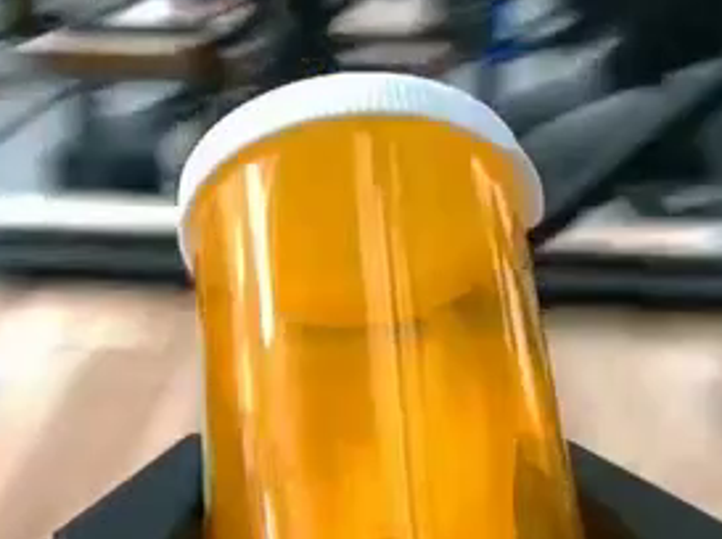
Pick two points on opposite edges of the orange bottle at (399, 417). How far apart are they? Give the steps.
Physical size ≈ 3.7 cm
Edges: (206, 427), (555, 409)
Apparent size = sqrt((555 - 206)^2 + (427 - 409)^2) = 349 px
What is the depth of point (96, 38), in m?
1.650
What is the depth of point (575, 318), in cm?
61.9
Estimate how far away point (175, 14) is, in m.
1.720
